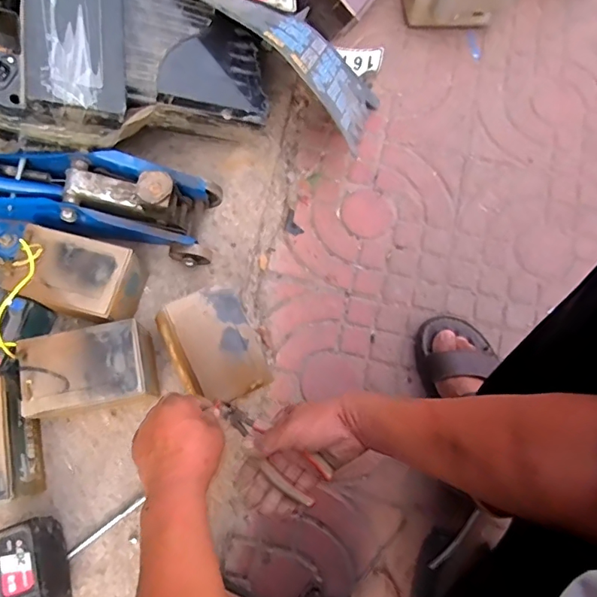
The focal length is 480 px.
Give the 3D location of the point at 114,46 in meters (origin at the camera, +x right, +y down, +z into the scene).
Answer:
(-0.221, -0.301, 0.565)

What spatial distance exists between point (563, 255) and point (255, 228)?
1.692 ft

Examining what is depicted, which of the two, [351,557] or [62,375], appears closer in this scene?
[62,375]

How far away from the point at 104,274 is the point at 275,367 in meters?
0.286

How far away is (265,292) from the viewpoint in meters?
0.773

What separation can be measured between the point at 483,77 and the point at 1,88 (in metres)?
0.797

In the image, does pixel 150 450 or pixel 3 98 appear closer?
pixel 150 450

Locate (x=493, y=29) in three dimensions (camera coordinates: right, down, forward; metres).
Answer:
(0.370, -0.511, 0.938)

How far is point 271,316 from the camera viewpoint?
0.766 meters

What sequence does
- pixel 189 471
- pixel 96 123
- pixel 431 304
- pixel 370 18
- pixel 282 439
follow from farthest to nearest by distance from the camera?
pixel 370 18
pixel 431 304
pixel 96 123
pixel 282 439
pixel 189 471

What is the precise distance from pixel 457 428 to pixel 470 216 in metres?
0.521

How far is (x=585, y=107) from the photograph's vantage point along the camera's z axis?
927 mm

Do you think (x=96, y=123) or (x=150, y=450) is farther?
(x=96, y=123)

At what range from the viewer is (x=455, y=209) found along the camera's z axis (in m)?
0.833

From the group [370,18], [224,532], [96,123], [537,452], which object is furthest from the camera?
[370,18]

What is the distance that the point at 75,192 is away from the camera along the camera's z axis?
618mm

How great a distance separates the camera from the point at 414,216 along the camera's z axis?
827 mm

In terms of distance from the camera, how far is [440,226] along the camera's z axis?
82.5cm

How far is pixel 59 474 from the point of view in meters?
0.637

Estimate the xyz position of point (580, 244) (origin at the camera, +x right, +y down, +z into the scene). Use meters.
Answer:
(0.472, -0.089, 0.827)

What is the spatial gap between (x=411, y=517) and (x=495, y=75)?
78.9 cm

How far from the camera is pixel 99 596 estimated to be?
1.964ft

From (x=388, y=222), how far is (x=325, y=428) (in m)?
0.435
